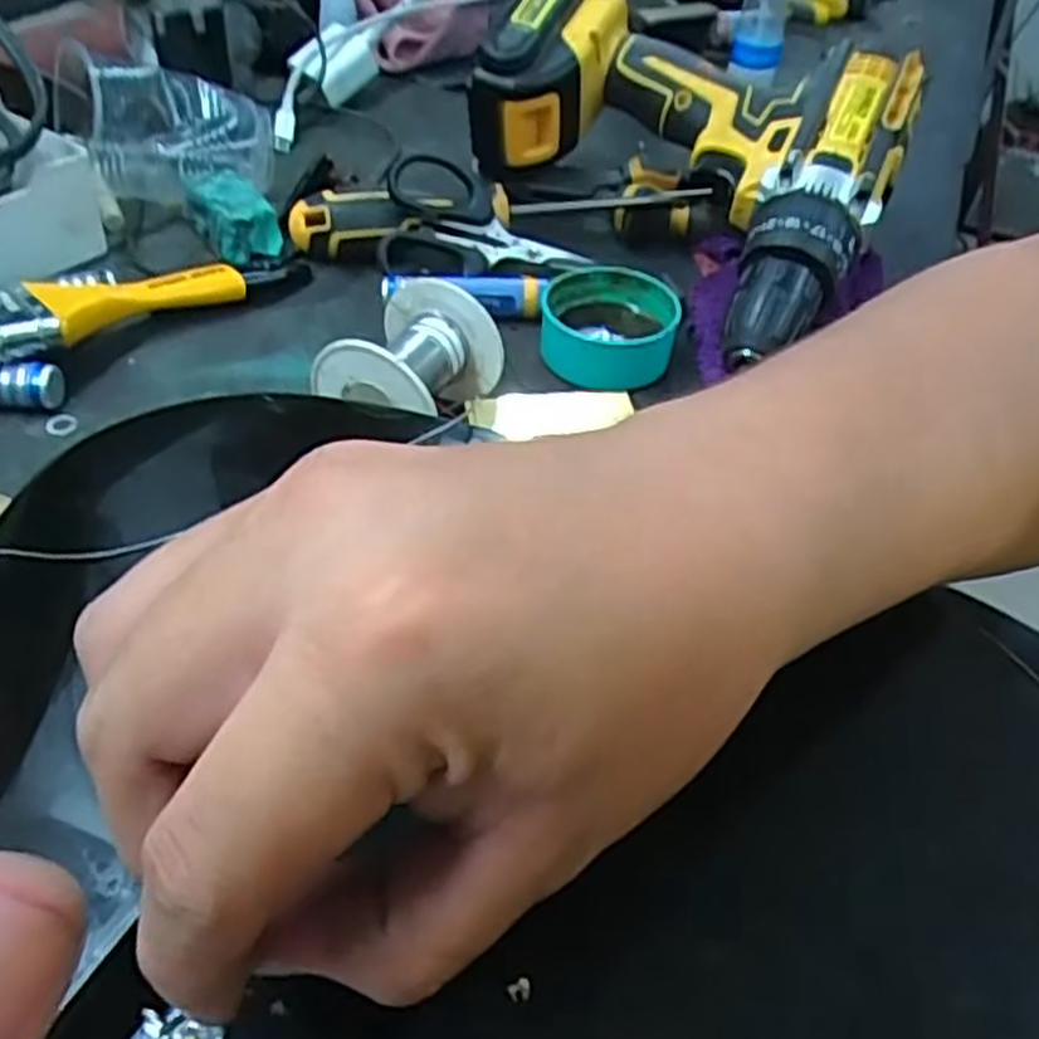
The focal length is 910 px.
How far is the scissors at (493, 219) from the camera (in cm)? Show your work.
Edge pixels: (377, 255), (592, 262)
Actual size across the line of sight ≈ 10.4 cm
Apparent size = √((592 - 377)² + (262 - 255)²) = 215 px
Depth = focal length × actual size / apparent size = 910 × 10.4 / 215 = 44.0 cm
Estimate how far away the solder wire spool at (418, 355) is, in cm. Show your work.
Edge pixels: (312, 363), (504, 362)
Actual size across the line of sight ≈ 7.5 cm
Apparent size = √((504 - 312)² + (363 - 362)²) = 192 px
Depth = focal length × actual size / apparent size = 910 × 7.5 / 192 = 35.5 cm
